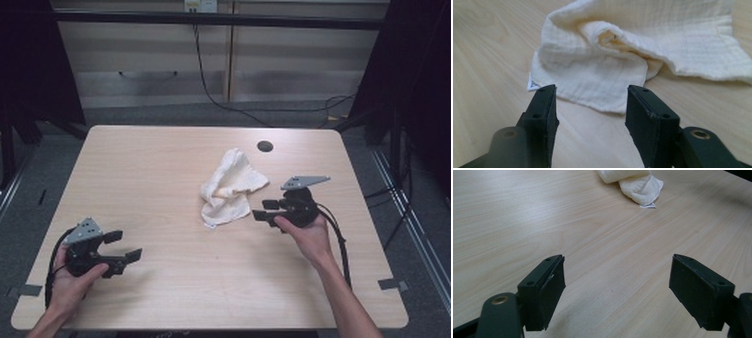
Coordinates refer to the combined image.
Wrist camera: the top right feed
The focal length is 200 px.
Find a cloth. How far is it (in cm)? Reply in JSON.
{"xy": [640, 47], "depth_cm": 19.1}
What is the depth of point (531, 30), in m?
0.285
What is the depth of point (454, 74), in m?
0.260
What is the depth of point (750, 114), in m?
0.160
